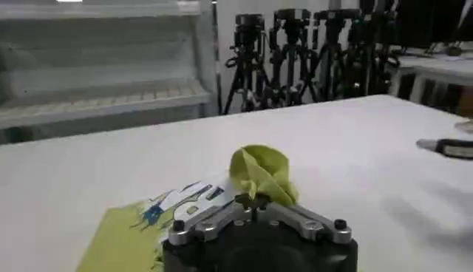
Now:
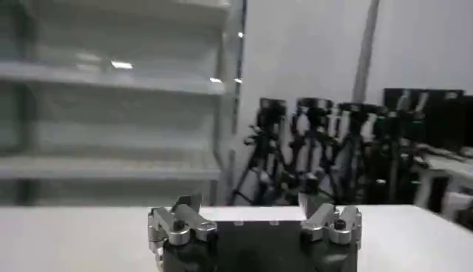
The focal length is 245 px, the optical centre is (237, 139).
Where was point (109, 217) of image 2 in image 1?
[124, 137]
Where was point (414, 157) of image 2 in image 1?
[388, 58]
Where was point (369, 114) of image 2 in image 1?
[345, 20]
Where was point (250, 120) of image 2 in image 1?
[230, 42]
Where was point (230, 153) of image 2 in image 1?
[216, 76]
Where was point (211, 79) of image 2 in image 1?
[181, 1]
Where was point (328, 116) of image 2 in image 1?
[306, 27]
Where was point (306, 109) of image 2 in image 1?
[283, 21]
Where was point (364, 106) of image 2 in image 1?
[340, 12]
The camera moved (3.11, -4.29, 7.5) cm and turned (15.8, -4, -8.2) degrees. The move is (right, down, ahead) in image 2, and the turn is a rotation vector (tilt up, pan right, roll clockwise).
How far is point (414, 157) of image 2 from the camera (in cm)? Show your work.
In image 1: (388, 58)
Lens distortion: small
With the camera's turn undone = (388, 58) rotated by (-15.8, 4, 8.2) degrees = (411, 149)
Parallax in y = 149 − 157 = -8 px, too small to triangulate
Depth ≈ 133.5 cm
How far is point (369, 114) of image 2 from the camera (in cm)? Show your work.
In image 1: (345, 20)
Lens distortion: small
With the camera's turn undone = (345, 20) rotated by (-15.8, 4, 8.2) degrees = (367, 109)
Parallax in y = 109 − 114 = -5 px, too small to triangulate
Depth ≈ 134.6 cm
